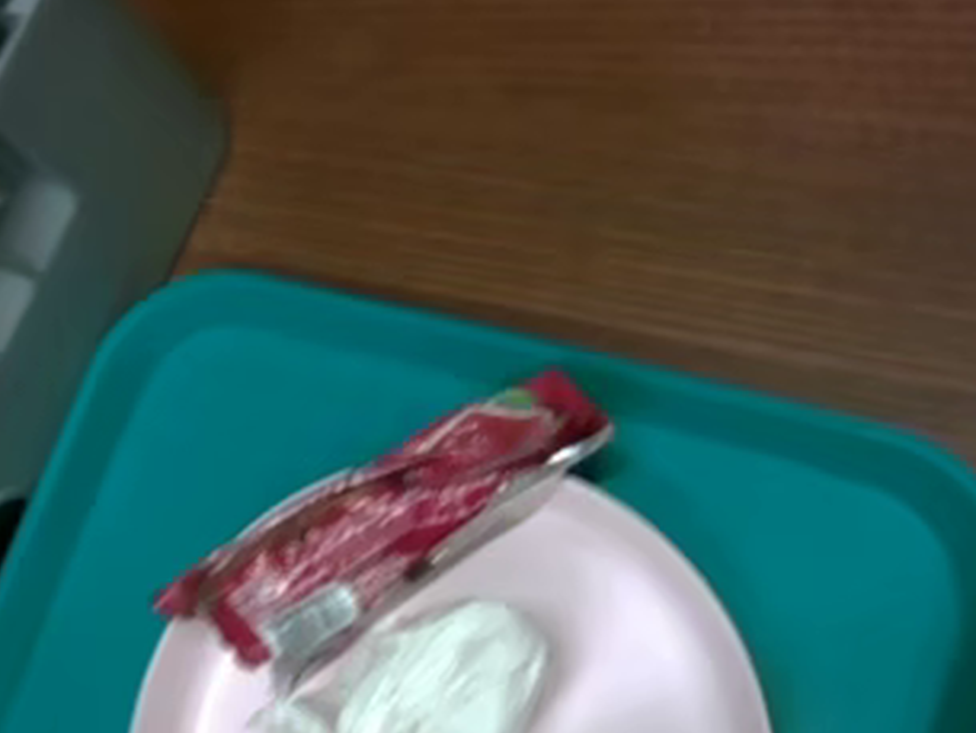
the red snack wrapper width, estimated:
0.034m
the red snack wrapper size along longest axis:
0.131m
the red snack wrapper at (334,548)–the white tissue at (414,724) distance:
0.062m
